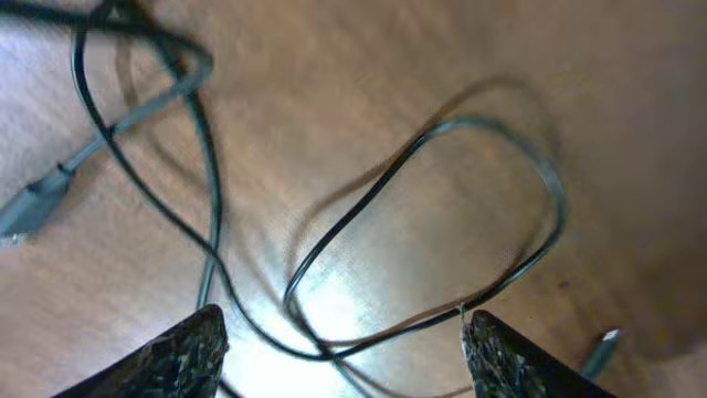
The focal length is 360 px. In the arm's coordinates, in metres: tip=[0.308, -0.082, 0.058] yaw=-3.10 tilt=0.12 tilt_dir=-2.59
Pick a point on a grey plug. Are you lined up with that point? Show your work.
Grey plug: at (27, 205)
Spot straight below the gripper: (336, 214)
Offset right in the image ≈ -0.128 m
Offset up in the image ≈ 0.007 m
Image right, in the arm's axes = (cos(yaw), sin(yaw)) = (cos(-3.10), sin(-3.10)) = (-0.999, -0.042)
Image up, in the arm's axes = (-sin(yaw), cos(yaw)) = (0.042, -0.999)
Move = offset right × image right + offset up × image up = -0.128 × (-0.999, -0.042) + 0.007 × (0.042, -0.999) = (0.128, -0.002) m
Goal = tip + move = (0.308, -0.082) + (0.128, -0.002) = (0.436, -0.084) m
Length of the move = √(0.128² + (-0.002)²) = 0.128 m
Lined up (within 0.02 m)? 0.128 ≥ 0.02, so no
